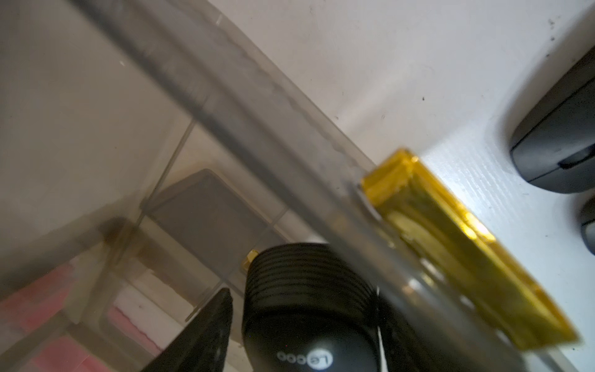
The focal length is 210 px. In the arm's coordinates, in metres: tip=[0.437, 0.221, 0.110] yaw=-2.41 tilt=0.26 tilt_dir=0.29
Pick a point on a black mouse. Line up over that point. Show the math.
Black mouse: at (306, 309)
Going straight down, the gripper lands at: (301, 302)
Error right in the picture: about 0.006 m
Error up in the picture: about 0.019 m (as if seen from straight overhead; perspective puts the point's pixel below the landing spot)
Picture right, in the arm's axes = (cos(yaw), sin(yaw)) = (cos(-2.41), sin(-2.41)) = (-0.744, -0.668)
Picture up, in the arm's axes = (-sin(yaw), cos(yaw)) = (0.668, -0.744)
Move = error right * picture right + error up * picture up = 0.006 * (-0.744, -0.668) + 0.019 * (0.668, -0.744) = (0.008, -0.018) m
New position = tip + move = (0.437, 0.221) + (0.008, -0.018) = (0.445, 0.203) m
Length of the move = sqrt(0.008^2 + (-0.018)^2) = 0.01970 m
Lined up before moving (within 0.02 m)? 0.01970 < 0.02, so yes
